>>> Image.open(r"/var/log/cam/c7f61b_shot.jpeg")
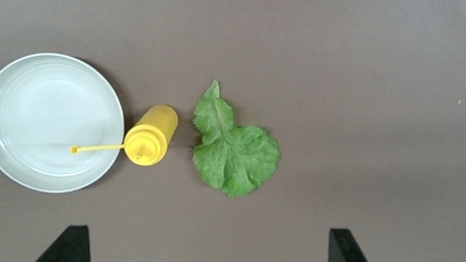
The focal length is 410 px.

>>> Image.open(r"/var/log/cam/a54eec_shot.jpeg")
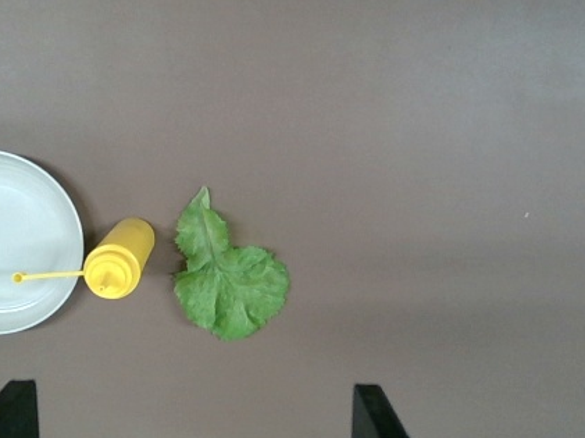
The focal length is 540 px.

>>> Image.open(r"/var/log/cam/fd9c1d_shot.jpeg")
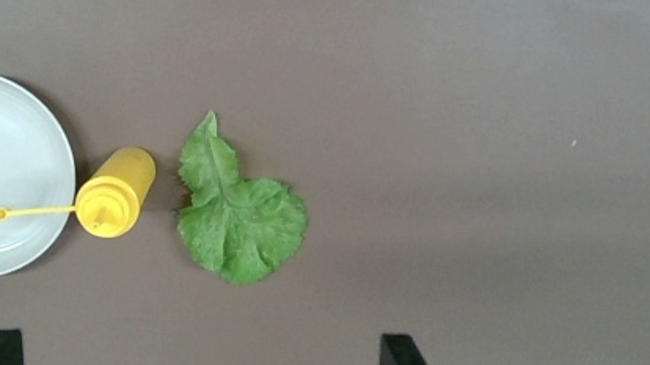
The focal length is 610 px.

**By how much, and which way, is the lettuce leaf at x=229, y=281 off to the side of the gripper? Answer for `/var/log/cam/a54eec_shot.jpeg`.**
Right 0.3 in.

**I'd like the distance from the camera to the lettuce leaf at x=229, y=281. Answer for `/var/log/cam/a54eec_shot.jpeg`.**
Around 23.2 in.

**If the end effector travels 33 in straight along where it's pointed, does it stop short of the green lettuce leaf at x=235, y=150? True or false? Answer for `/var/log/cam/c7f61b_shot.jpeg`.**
False.

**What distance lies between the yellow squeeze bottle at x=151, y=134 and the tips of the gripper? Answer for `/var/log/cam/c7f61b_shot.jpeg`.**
Around 11.7 in.

